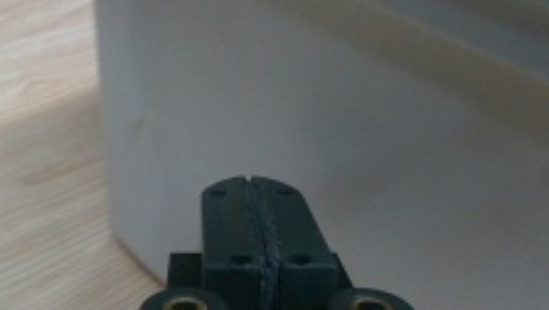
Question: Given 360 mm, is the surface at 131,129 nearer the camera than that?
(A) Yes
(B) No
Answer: A

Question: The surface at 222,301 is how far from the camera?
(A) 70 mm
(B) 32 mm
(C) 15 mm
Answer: A

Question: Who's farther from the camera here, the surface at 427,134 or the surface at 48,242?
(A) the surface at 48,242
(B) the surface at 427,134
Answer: A

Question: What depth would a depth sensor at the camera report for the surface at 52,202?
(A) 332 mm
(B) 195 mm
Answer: B

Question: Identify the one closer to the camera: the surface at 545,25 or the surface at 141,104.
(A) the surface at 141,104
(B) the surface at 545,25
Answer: B

